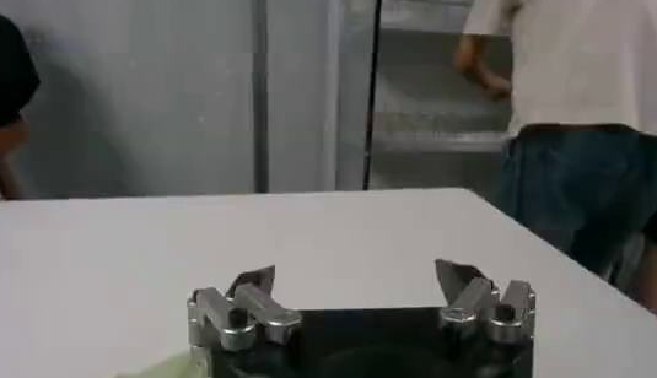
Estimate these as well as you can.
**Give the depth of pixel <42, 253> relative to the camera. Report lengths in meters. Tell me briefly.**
0.430 m or so.

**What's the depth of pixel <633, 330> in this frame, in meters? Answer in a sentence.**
Pixel <633, 330> sits about 0.339 m away.

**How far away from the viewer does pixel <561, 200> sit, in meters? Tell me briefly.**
Looks like 0.720 m.

